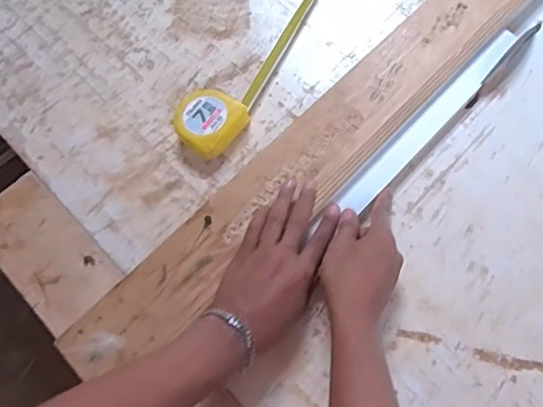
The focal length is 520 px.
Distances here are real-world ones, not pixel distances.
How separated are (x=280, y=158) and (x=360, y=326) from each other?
0.23 metres

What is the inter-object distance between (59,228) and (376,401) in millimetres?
414

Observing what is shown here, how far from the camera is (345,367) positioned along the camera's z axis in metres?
0.45

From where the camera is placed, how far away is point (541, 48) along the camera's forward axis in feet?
2.06

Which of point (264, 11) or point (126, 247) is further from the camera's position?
point (264, 11)

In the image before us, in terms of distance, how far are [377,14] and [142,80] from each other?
0.32 m

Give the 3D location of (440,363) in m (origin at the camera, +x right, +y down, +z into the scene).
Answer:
(0.176, 0.164, 0.545)

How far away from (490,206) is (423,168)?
9.0 centimetres

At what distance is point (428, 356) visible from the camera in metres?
0.55

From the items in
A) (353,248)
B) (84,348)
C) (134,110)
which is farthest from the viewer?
(134,110)

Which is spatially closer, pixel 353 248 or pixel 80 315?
pixel 353 248

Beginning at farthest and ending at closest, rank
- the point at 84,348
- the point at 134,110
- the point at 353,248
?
the point at 134,110 > the point at 84,348 > the point at 353,248

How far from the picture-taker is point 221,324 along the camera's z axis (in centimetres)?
51.9

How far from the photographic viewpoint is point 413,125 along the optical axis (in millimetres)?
605

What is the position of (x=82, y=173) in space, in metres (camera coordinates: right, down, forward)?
(-0.219, -0.040, 0.677)

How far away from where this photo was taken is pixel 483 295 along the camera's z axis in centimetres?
55.5

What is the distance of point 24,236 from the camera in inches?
26.01

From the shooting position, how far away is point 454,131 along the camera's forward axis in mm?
612

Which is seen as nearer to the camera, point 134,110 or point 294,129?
point 294,129

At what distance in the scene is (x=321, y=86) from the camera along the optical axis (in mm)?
659

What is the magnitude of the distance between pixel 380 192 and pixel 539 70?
275 mm

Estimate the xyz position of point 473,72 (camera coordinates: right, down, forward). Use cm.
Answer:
(25.1, -16.2, 60.8)

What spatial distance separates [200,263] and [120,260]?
0.313 feet
